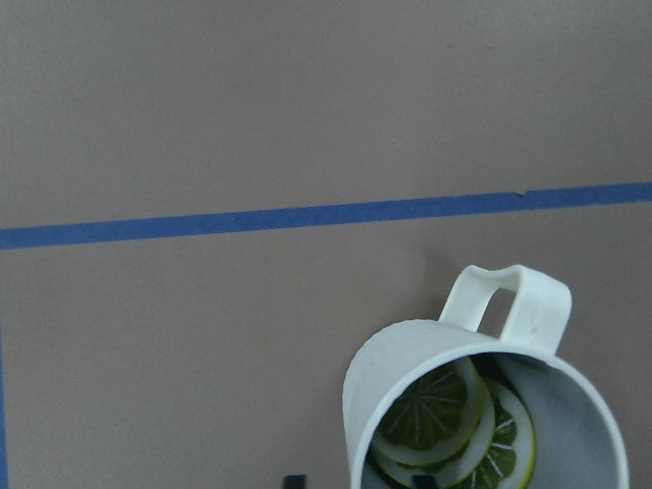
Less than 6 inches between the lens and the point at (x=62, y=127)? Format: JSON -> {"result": false}
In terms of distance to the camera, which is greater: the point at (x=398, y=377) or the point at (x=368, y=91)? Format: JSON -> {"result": "point at (x=368, y=91)"}
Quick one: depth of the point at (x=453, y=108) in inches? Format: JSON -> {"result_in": 9.5}
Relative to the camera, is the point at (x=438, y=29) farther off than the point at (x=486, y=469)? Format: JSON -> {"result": true}
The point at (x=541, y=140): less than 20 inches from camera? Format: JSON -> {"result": true}
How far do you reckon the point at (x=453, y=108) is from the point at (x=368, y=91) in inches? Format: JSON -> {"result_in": 1.8}
